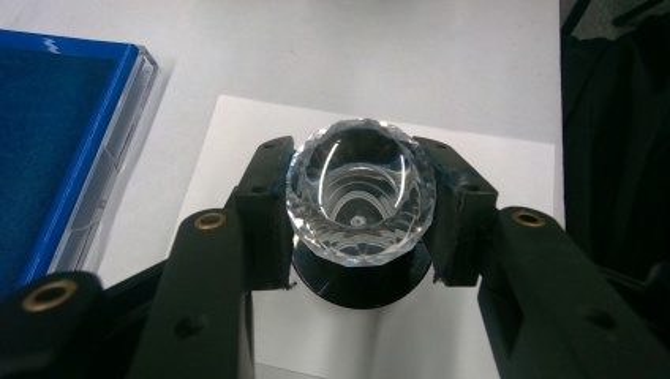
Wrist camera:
With point (160, 217) set to zero depth, point (478, 24) sits at 2.4cm.
The image puts point (569, 54) at a depth of 25.9cm.
The real-world distance between point (569, 54) and point (160, 217) is approximately 30.0cm.
